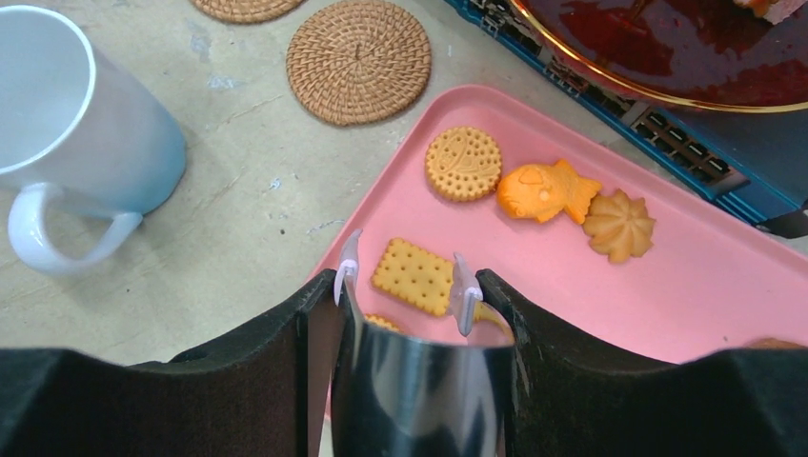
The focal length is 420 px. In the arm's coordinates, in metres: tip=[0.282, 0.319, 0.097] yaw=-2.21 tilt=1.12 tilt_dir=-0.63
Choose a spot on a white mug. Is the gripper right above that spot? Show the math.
White mug: at (90, 135)
Spot straight below the gripper: (412, 297)
Error right in the image ≈ -0.146 m
Error up in the image ≈ 0.069 m
Image right, in the arm's axes = (cos(yaw), sin(yaw)) = (cos(-2.21), sin(-2.21)) = (-0.597, -0.803)
Image up, in the arm's axes = (-sin(yaw), cos(yaw)) = (0.803, -0.597)
Move = error right × image right + error up × image up = -0.146 × (-0.597, -0.803) + 0.069 × (0.803, -0.597) = (0.143, 0.076) m
New position = tip + move = (0.282, 0.319) + (0.143, 0.076) = (0.425, 0.395) m
Distance to move = √(0.143² + 0.076²) = 0.162 m
Lined up (within 0.02 m)? 0.162 ≥ 0.02, so no
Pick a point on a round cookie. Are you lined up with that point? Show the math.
Round cookie: at (464, 157)
Spot straight below the gripper: (412, 297)
Error right in the image ≈ 0.032 m
Error up in the image ≈ 0.085 m
Image right, in the arm's axes = (cos(yaw), sin(yaw)) = (cos(-2.21), sin(-2.21)) = (-0.597, -0.803)
Image up, in the arm's axes = (-sin(yaw), cos(yaw)) = (0.803, -0.597)
Move = error right × image right + error up × image up = 0.032 × (-0.597, -0.803) + 0.085 × (0.803, -0.597) = (0.049, -0.076) m
New position = tip + move = (0.282, 0.319) + (0.049, -0.076) = (0.331, 0.243) m
Distance to move = √(0.049² + (-0.076)²) = 0.090 m
Lined up (within 0.02 m)? 0.090 ≥ 0.02, so no
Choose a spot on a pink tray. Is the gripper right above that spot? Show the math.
Pink tray: at (711, 294)
Spot straight below the gripper: (412, 297)
Error right in the image ≈ 0.175 m
Error up in the image ≈ 0.001 m
Image right, in the arm's axes = (cos(yaw), sin(yaw)) = (cos(-2.21), sin(-2.21)) = (-0.597, -0.803)
Image up, in the arm's axes = (-sin(yaw), cos(yaw)) = (0.803, -0.597)
Move = error right × image right + error up × image up = 0.175 × (-0.597, -0.803) + 0.001 × (0.803, -0.597) = (-0.104, -0.141) m
New position = tip + move = (0.282, 0.319) + (-0.104, -0.141) = (0.178, 0.178) m
Distance to move = √((-0.104)² + (-0.141)²) = 0.175 m
Lined up (within 0.02 m)? 0.175 ≥ 0.02, so no
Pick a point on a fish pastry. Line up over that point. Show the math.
Fish pastry: at (542, 190)
Spot straight below the gripper: (412, 297)
Error right in the image ≈ 0.077 m
Error up in the image ≈ 0.061 m
Image right, in the arm's axes = (cos(yaw), sin(yaw)) = (cos(-2.21), sin(-2.21)) = (-0.597, -0.803)
Image up, in the arm's axes = (-sin(yaw), cos(yaw)) = (0.803, -0.597)
Move = error right × image right + error up × image up = 0.077 × (-0.597, -0.803) + 0.061 × (0.803, -0.597) = (0.003, -0.098) m
New position = tip + move = (0.282, 0.319) + (0.003, -0.098) = (0.285, 0.221) m
Distance to move = √(0.003² + (-0.098)²) = 0.098 m
Lined up to begin with (within 0.02 m)? 0.098 ≥ 0.02, so no
